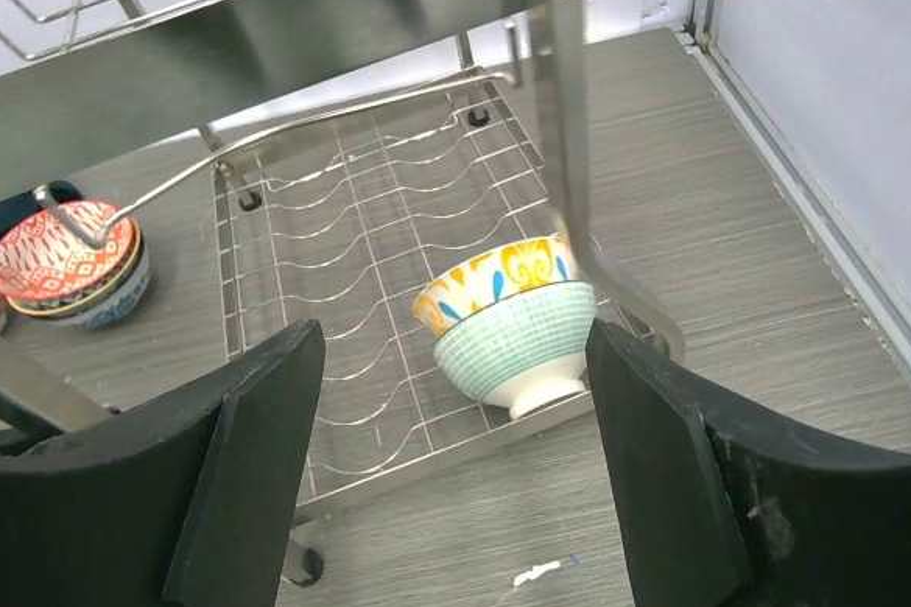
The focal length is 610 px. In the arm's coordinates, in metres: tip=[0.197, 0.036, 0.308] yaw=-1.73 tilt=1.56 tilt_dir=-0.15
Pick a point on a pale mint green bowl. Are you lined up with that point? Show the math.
Pale mint green bowl: pixel (513, 355)
Where the gripper would land, going straight down: (546, 589)
Error right in the image: about -0.002 m
Error up in the image: about 0.102 m
Image right, in the arm's axes = (cos(yaw), sin(yaw)) = (cos(-1.73), sin(-1.73)) = (-0.159, -0.987)
Image up, in the arm's axes = (-sin(yaw), cos(yaw)) = (0.987, -0.159)
Move = error right * image right + error up * image up = -0.002 * (-0.159, -0.987) + 0.102 * (0.987, -0.159) = (0.101, -0.014) m
Target = tip + move = (0.197, 0.036) + (0.101, -0.014) = (0.298, 0.022) m
Distance to move = sqrt(0.101^2 + (-0.014)^2) = 0.102 m
Lined up (within 0.02 m)? 0.102 >= 0.02, so no
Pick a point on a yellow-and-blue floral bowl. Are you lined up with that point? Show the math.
Yellow-and-blue floral bowl: pixel (520, 266)
Where the gripper would land, going straight down: (546, 589)
Error right in the image: about 0.008 m, ignoring height (the point only appears left of the landing spot because of the viewpoint)
Error up in the image: about 0.148 m
Image right, in the arm's axes = (cos(yaw), sin(yaw)) = (cos(-1.73), sin(-1.73)) = (-0.159, -0.987)
Image up, in the arm's axes = (-sin(yaw), cos(yaw)) = (0.987, -0.159)
Move = error right * image right + error up * image up = 0.008 * (-0.159, -0.987) + 0.148 * (0.987, -0.159) = (0.145, -0.031) m
Target = tip + move = (0.197, 0.036) + (0.145, -0.031) = (0.342, 0.005) m
Distance to move = sqrt(0.145^2 + (-0.031)^2) = 0.148 m
Lined up (within 0.02 m)? 0.148 >= 0.02, so no
